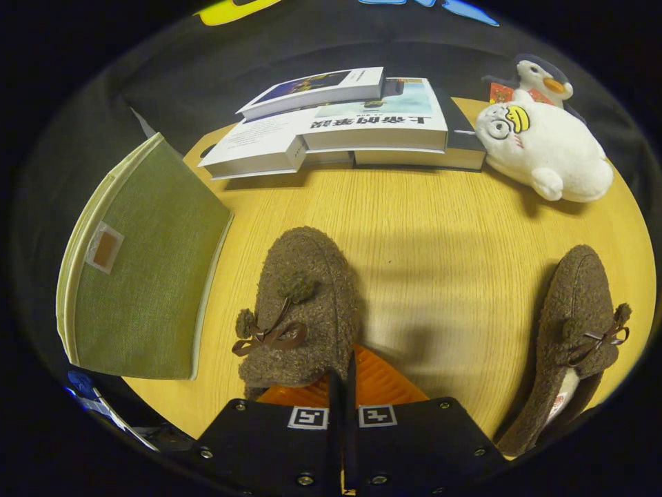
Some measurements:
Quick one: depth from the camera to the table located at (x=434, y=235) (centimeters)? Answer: Roughly 20.7 centimeters
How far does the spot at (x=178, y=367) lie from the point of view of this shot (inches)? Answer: Roughly 7.2 inches
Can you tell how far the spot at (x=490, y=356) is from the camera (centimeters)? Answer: Roughly 13.6 centimeters
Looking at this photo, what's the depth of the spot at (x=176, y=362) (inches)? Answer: Roughly 7.2 inches
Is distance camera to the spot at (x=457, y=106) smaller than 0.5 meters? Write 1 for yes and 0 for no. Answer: 1
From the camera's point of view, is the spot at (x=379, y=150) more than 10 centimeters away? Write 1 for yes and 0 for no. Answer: 1
